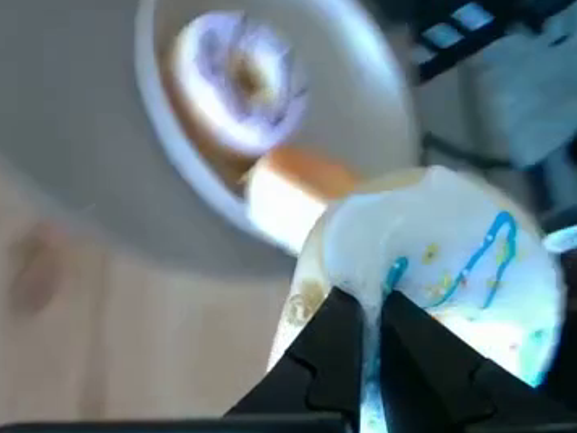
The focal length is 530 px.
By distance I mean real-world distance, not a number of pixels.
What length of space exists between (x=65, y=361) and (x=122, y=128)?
0.389ft

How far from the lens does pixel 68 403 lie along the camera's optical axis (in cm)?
22.8

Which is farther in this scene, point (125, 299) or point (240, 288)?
point (240, 288)

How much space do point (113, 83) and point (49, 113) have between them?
0.040m

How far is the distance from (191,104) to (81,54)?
0.061 meters

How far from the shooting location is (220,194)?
0.286 meters

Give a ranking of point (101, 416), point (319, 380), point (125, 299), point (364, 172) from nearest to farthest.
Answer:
point (319, 380) < point (101, 416) < point (125, 299) < point (364, 172)

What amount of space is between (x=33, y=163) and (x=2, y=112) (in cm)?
2.7

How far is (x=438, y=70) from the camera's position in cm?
76.1

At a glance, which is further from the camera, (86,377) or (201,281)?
(201,281)

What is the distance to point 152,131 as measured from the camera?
29.0cm

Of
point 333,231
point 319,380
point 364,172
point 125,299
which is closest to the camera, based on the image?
point 319,380

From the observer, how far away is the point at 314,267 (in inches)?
4.39

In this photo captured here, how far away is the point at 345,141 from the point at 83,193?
0.593 feet

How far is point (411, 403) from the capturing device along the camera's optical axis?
76mm

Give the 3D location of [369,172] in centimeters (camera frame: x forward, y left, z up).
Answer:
(36.3, -5.7, 3.1)

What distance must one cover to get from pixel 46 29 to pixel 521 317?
0.259 metres

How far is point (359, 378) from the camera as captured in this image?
0.228 ft

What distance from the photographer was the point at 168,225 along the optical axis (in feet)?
0.917

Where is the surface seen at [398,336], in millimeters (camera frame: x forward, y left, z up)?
(82, -18, -19)

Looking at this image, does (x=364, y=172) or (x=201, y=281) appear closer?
(x=201, y=281)

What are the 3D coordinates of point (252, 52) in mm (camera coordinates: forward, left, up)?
(298, 19, 92)

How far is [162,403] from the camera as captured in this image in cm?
25.1
